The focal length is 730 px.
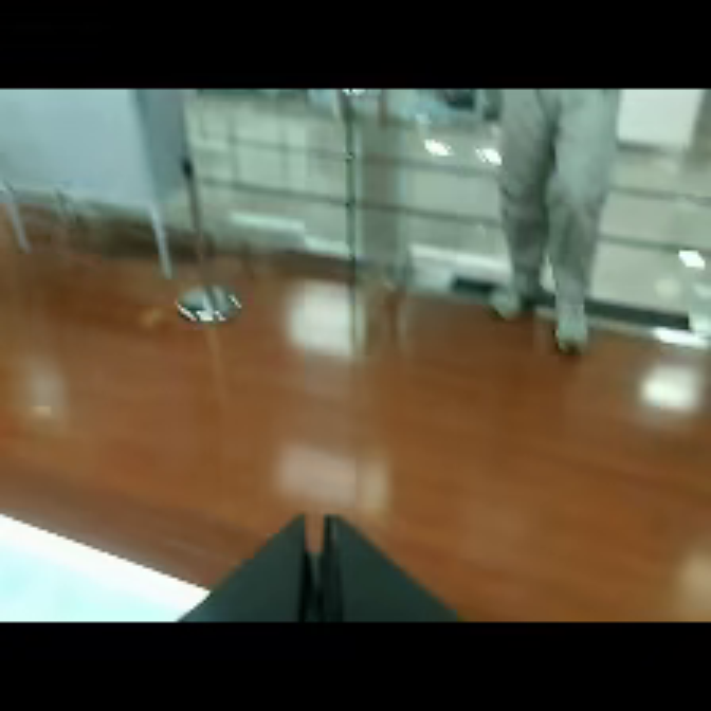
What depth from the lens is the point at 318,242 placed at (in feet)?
7.942

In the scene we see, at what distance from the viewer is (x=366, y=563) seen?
0.158 m

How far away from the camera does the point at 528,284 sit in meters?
2.050

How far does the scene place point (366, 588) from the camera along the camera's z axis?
5.69 inches

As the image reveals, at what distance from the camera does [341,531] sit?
179 millimetres

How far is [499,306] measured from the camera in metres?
2.089

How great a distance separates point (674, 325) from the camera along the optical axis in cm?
200.8

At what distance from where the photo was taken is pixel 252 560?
0.528 ft
